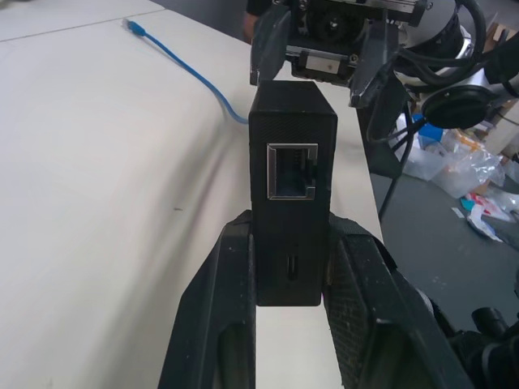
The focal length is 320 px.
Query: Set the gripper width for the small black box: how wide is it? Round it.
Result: A grasp on the small black box requires a jaw opening of about 0.02m.
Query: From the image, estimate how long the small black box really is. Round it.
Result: A ruler laid along the small black box would read about 0.07m.
